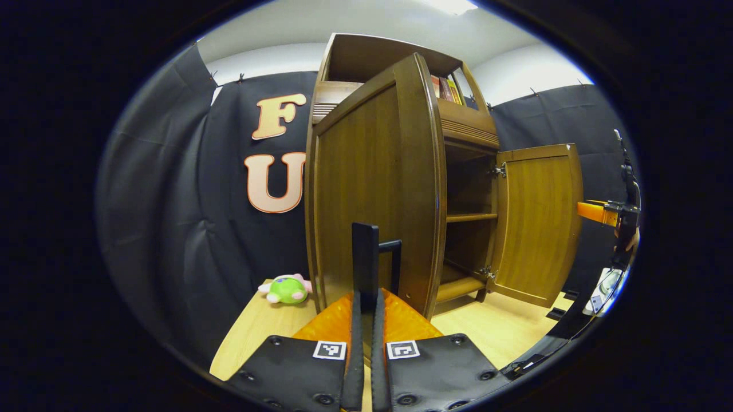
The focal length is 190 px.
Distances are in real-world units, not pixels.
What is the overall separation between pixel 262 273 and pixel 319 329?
941 mm

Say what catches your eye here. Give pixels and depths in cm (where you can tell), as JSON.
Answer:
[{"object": "green plush toy", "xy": [287, 289], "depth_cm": 52.3}, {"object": "floor", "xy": [498, 325]}]

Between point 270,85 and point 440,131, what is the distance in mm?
1151

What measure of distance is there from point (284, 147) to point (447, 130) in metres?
0.693

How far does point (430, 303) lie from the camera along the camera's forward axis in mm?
121

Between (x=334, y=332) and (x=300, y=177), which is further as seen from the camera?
(x=300, y=177)

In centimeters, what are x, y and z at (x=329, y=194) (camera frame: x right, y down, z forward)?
(-6.0, -2.6, 29.7)

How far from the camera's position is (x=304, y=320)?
0.445 m

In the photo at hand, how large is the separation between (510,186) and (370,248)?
0.543 metres

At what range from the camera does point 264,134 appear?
72.5 cm

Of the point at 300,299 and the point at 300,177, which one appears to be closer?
the point at 300,299

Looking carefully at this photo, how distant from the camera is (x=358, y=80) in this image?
733 millimetres

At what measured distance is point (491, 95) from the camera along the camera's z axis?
1322 millimetres

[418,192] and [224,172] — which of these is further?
[224,172]

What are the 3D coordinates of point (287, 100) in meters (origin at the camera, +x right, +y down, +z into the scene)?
(-0.420, -0.657, 0.750)

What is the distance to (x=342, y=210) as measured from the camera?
0.258 meters

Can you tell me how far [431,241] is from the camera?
12.1 centimetres

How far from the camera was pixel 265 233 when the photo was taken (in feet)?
2.549
